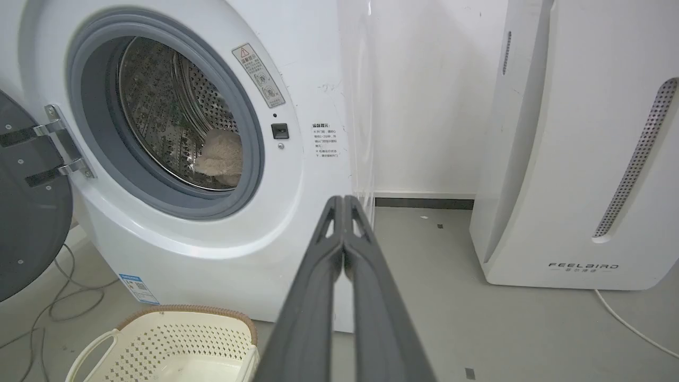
Estimate the distance that separates point 175,348 and the seal at 220,154. Answer in cm. 45.0
Work out how far point 142,353 is from the camera's viewpoint. Answer in cm. 52.2
What's the z-distance of point 408,190 from the camera? Answer in cm. 94.2
Point 294,17 is how far from the camera? Answer in cm. 27.3
